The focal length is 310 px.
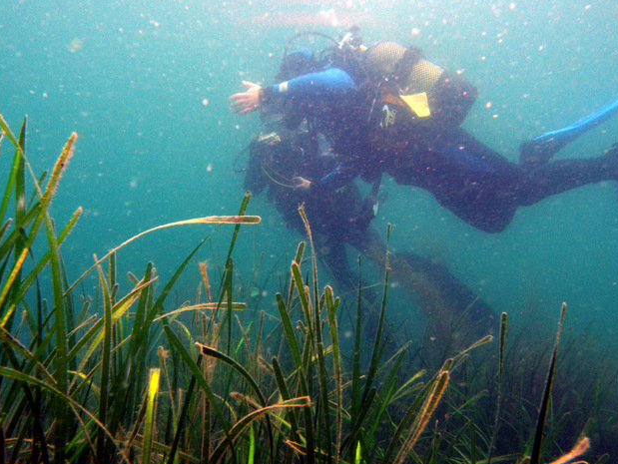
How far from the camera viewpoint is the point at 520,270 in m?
46.7

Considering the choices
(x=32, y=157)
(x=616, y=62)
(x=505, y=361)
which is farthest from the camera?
(x=32, y=157)

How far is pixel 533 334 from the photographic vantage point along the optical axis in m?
7.51

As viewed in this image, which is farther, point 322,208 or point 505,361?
point 322,208

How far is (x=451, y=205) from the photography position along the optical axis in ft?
16.0

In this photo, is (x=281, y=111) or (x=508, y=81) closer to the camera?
(x=281, y=111)

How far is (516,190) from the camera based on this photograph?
445cm

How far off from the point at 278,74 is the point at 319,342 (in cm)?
596

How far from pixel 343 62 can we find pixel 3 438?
5533 millimetres

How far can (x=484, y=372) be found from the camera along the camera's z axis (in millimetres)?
3325

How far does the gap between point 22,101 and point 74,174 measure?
12.6 metres

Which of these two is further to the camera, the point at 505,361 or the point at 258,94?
the point at 258,94

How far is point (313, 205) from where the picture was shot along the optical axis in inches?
221

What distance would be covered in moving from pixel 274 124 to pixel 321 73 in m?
1.80

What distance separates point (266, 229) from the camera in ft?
120

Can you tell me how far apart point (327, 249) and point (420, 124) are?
9.61 ft

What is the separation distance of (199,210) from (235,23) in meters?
30.6

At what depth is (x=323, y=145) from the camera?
279 inches

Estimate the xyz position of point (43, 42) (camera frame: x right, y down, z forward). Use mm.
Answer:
(-35495, -25582, 41415)

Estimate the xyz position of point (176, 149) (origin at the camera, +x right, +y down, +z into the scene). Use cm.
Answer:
(-2577, -1639, 6021)

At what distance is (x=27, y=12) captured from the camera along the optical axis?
36.7m

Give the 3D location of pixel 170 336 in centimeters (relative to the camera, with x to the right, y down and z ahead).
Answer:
(-28, 21, 64)

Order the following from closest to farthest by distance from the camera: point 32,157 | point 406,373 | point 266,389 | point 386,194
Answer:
point 266,389, point 406,373, point 386,194, point 32,157
